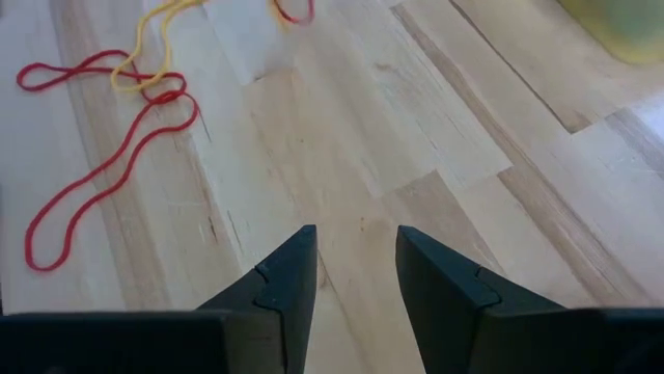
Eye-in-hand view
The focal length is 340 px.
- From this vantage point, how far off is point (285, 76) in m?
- 0.250 meters.
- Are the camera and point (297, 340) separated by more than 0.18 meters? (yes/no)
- No.
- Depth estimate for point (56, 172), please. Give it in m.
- 0.235 meters.
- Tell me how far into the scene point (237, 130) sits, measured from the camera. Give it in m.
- 0.236 meters.
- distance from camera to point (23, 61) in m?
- 0.277 meters.
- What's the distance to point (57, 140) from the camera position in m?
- 0.245 meters.
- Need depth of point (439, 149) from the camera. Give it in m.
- 0.218 meters.
